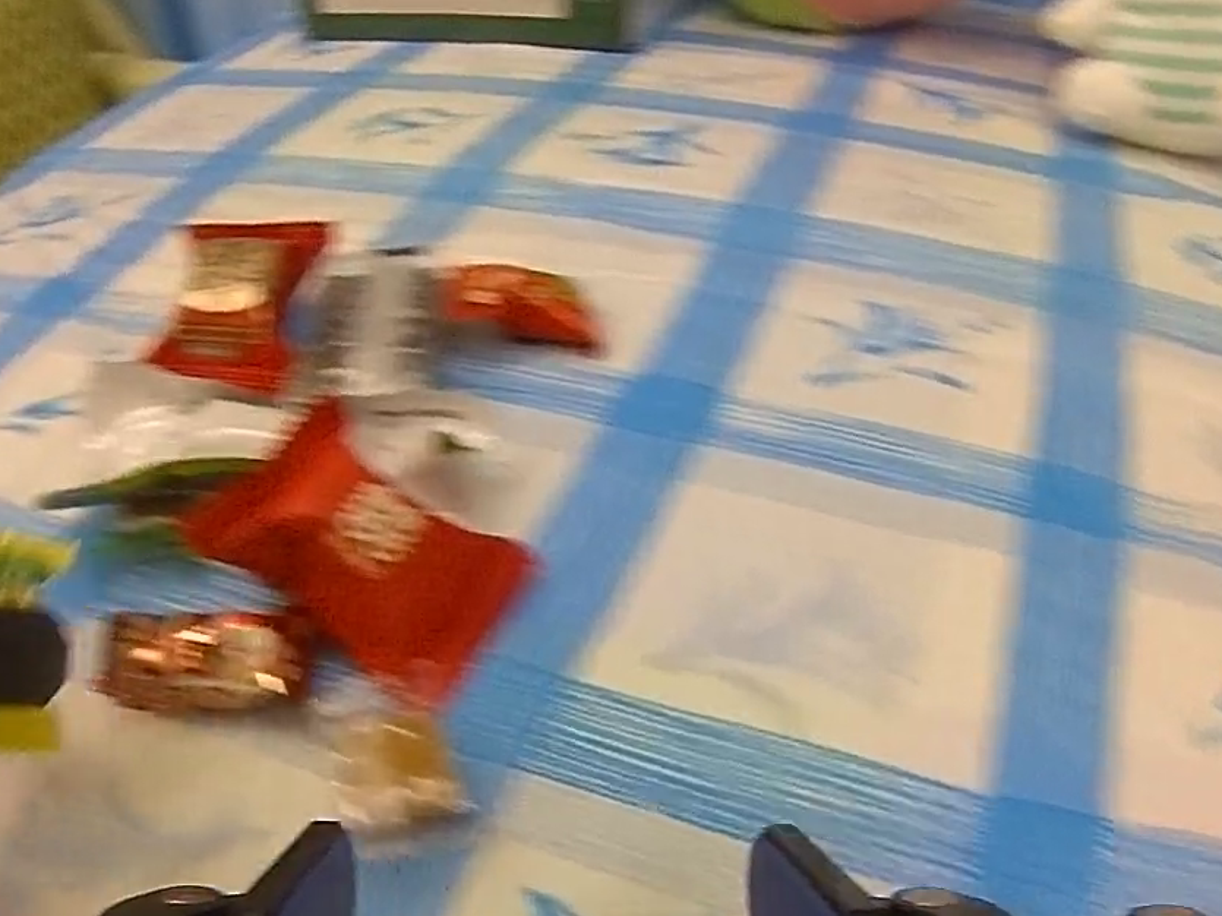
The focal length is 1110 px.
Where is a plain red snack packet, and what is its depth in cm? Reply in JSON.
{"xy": [392, 580], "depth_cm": 23.2}
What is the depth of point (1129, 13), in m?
0.391
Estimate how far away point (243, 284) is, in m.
0.318
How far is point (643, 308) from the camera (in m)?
0.341
